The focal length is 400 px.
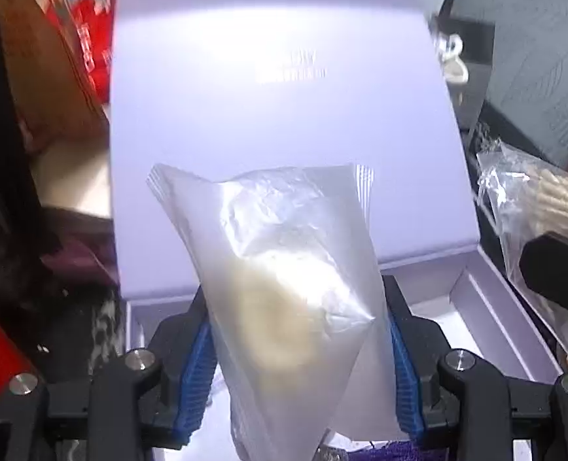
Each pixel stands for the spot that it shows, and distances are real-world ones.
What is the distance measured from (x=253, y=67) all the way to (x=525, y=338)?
0.773ft

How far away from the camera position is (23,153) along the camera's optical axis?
0.200m

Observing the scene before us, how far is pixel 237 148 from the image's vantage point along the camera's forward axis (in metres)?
0.222

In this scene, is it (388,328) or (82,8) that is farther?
(82,8)

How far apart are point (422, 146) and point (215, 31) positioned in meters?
0.151

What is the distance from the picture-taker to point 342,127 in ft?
0.769

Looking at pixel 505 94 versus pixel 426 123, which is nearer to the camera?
pixel 426 123

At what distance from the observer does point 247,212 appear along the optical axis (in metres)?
0.115

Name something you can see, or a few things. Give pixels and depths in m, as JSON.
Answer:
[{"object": "frosted pouch", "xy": [284, 260], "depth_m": 0.110}]

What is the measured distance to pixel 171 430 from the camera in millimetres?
69

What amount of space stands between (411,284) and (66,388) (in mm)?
222

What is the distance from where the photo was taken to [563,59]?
488 mm

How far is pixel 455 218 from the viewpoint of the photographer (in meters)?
0.243

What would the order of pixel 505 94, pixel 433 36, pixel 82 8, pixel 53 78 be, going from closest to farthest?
pixel 53 78 < pixel 433 36 < pixel 82 8 < pixel 505 94

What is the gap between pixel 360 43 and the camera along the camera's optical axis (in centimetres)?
24.3

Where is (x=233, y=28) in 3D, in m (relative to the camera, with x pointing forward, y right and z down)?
(0.229, -0.033, -0.126)

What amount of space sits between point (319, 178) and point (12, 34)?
7.09 inches

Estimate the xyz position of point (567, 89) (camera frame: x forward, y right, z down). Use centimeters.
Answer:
(48.8, 44.7, -20.8)
